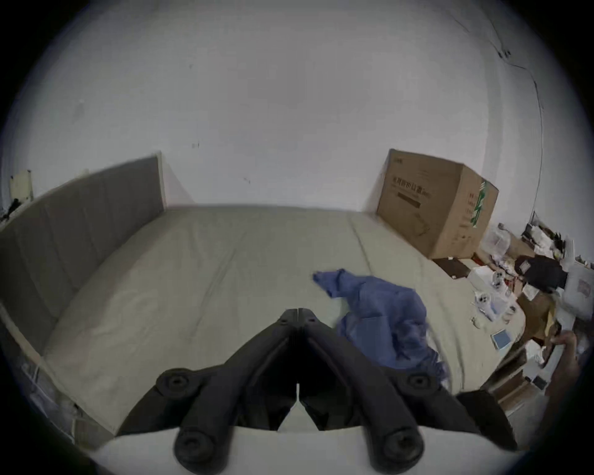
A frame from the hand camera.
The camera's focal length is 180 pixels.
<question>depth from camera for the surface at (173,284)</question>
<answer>0.421 m</answer>
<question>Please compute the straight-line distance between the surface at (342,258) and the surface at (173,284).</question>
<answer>0.581 m</answer>
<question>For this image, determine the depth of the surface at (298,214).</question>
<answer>1.013 m</answer>
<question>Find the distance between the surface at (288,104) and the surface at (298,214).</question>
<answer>0.659 m</answer>
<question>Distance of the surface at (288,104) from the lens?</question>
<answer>0.820 m</answer>
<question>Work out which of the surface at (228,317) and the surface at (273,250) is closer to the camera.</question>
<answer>The surface at (228,317)</answer>
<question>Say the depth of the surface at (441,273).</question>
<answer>0.614 m</answer>
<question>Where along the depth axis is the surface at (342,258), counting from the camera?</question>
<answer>0.647 m</answer>
